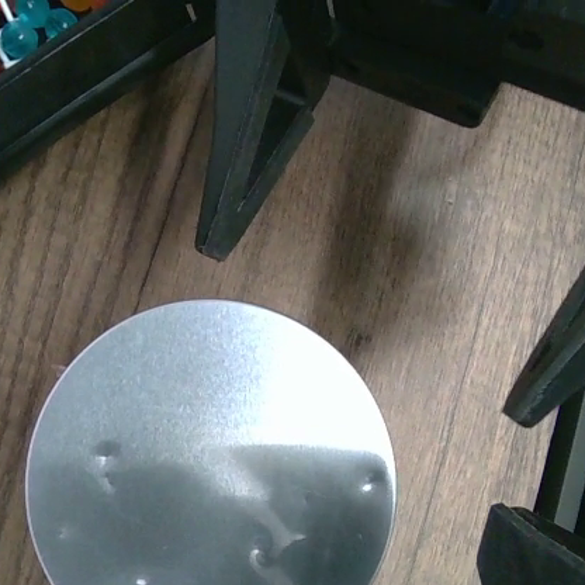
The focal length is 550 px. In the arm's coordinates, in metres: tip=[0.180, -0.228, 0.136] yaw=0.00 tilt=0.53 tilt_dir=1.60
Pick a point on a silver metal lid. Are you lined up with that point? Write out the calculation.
Silver metal lid: at (213, 474)
Going straight down, the gripper lands at: (229, 510)
Offset right in the image ≈ -0.004 m
Offset up in the image ≈ 0.008 m
Image right, in the arm's axes = (cos(yaw), sin(yaw)) = (cos(0.00), sin(0.00)) = (1.000, 0.000)
Image up, in the arm's axes = (-sin(yaw), cos(yaw)) = (0.000, 1.000)
Move = offset right * image right + offset up * image up = -0.004 * (1.000, 0.000) + 0.008 * (0.000, 1.000) = (-0.004, 0.008) m
New position = tip + move = (0.180, -0.228) + (-0.004, 0.008) = (0.176, -0.220) m
Length of the move = sqrt((-0.004)^2 + 0.008^2) = 0.009 m
Lined up (within 0.02 m)? 0.009 < 0.02, so yes
